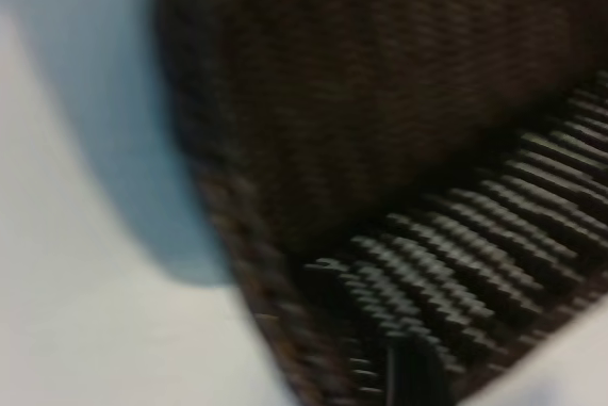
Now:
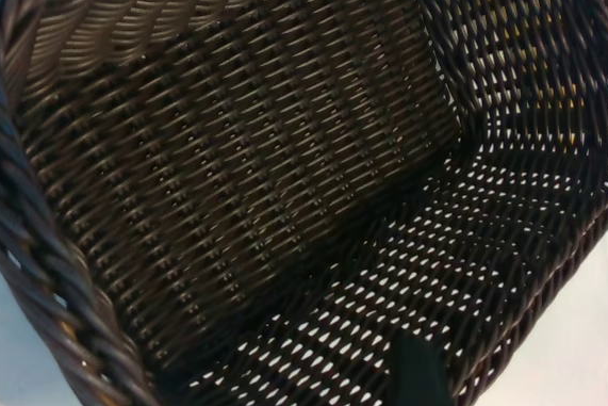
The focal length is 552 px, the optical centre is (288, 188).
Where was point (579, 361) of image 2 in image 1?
out of view
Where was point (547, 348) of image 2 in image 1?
out of view
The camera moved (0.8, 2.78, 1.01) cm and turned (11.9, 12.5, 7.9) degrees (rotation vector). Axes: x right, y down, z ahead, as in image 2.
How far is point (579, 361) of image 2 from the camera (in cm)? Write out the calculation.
Same point in image 1: out of view, so can't triangulate
Estimated depth ≈ 32.3 cm
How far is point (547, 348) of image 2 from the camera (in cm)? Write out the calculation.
Same point in image 1: out of view, so can't triangulate
Estimated depth ≈ 30.4 cm
